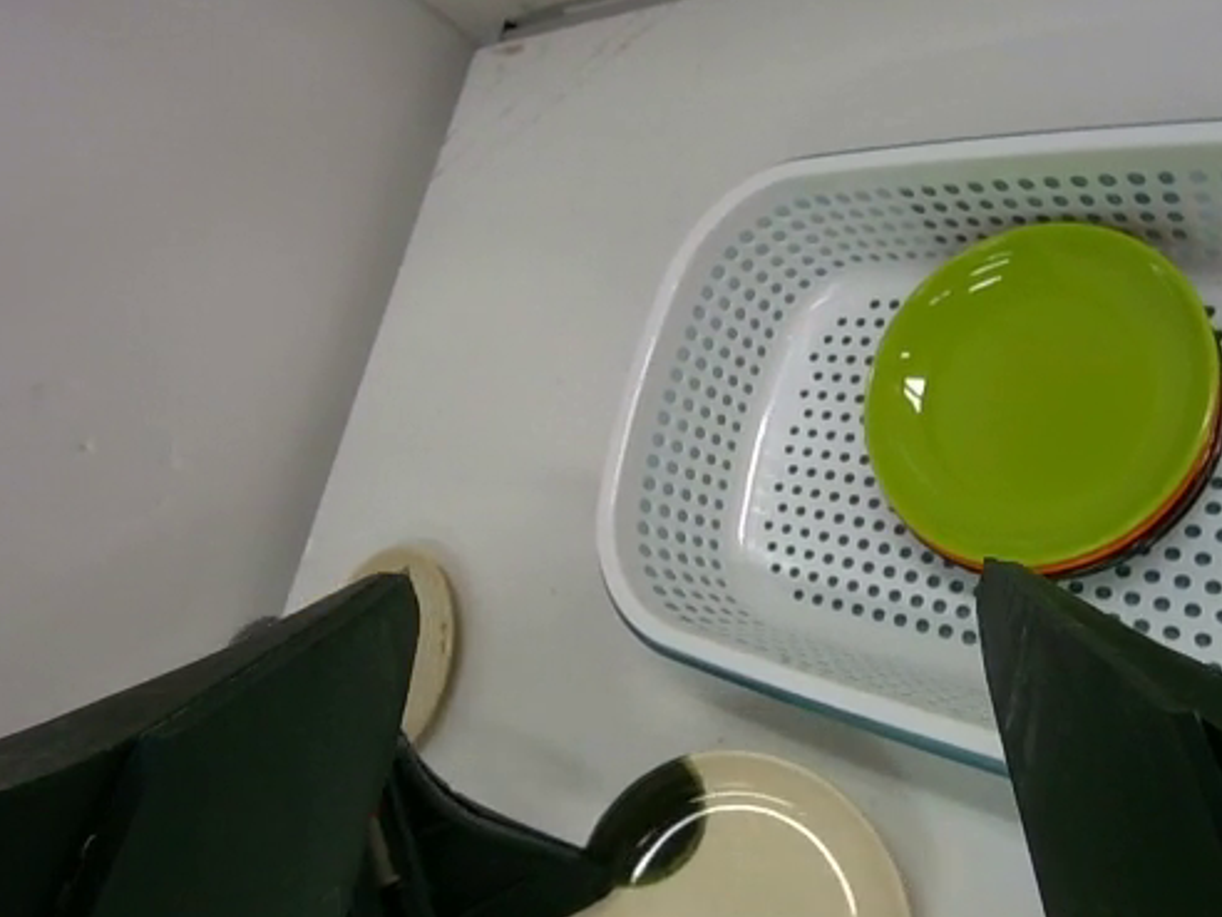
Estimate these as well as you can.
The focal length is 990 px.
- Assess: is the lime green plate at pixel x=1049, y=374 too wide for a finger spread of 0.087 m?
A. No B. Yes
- B
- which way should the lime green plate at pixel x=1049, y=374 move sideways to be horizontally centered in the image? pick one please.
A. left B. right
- A
